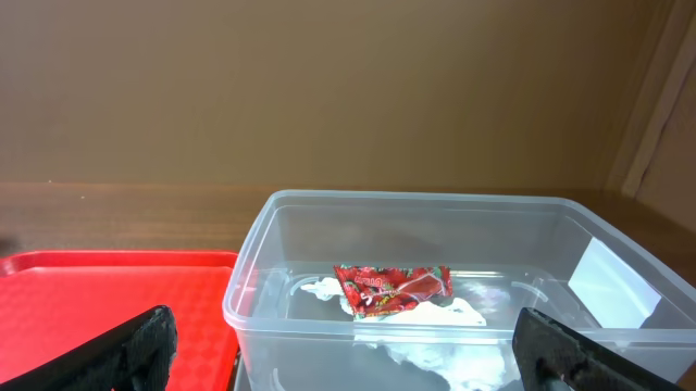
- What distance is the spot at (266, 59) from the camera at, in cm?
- 54.0 cm
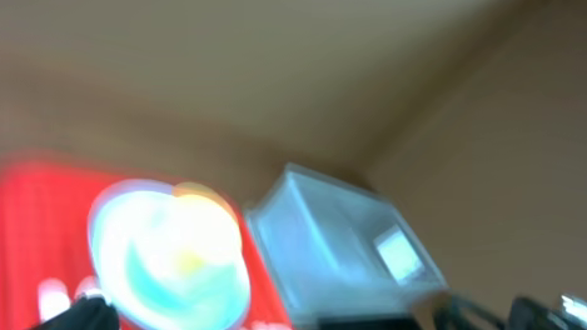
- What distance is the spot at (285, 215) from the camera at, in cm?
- 56.2 cm
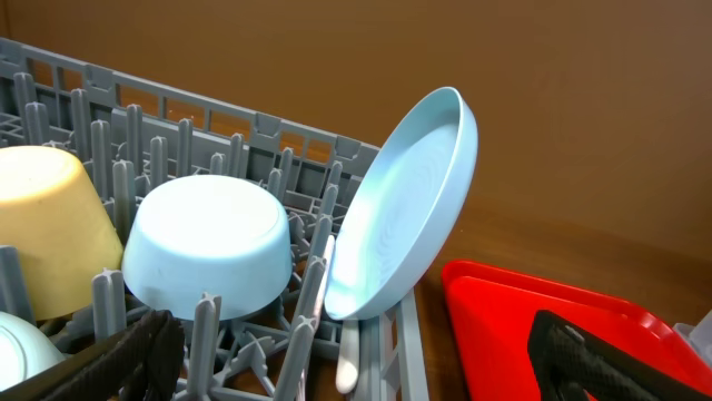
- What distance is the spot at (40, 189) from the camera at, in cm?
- 18.3 cm
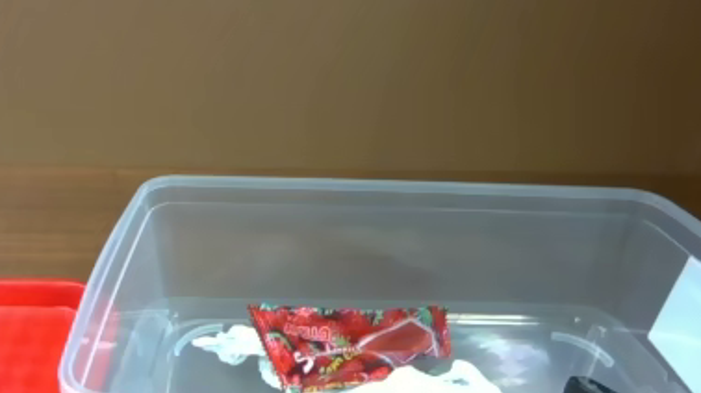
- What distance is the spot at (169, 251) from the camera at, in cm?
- 37.0 cm
